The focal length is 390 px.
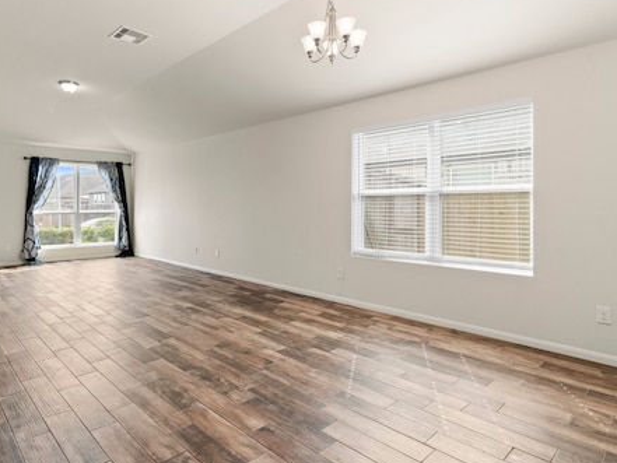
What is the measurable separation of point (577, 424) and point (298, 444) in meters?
1.53

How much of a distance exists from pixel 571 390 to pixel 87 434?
2.88 meters

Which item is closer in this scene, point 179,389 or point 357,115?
point 179,389

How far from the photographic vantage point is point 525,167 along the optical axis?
11.9 feet

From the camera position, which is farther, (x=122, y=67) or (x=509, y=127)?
(x=122, y=67)

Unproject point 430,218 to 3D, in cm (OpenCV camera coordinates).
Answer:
(120, -14, 418)

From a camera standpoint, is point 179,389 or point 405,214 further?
point 405,214

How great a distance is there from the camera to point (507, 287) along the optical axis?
3.65 meters

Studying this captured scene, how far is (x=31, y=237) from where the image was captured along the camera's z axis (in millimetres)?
7042

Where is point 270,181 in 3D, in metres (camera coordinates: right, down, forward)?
(-0.56, -0.73, 5.56)

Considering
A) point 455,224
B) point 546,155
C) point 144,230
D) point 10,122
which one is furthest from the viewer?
point 144,230

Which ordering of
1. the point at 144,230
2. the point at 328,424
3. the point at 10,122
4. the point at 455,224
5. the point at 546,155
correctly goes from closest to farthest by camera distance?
the point at 328,424 < the point at 546,155 < the point at 455,224 < the point at 10,122 < the point at 144,230

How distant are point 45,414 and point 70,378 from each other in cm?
45

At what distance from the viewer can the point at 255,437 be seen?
2040mm

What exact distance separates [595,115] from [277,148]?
343 centimetres

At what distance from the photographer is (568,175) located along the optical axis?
11.0ft

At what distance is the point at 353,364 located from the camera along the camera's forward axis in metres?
3.03

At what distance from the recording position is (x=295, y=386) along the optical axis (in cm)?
262

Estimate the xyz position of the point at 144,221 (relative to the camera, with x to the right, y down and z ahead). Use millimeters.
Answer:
(-3621, -220, 8278)

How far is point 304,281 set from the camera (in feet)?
17.1

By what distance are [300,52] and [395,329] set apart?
2.83 metres

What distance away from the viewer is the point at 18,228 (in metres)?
7.01

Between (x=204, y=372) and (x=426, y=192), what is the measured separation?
2.75 meters
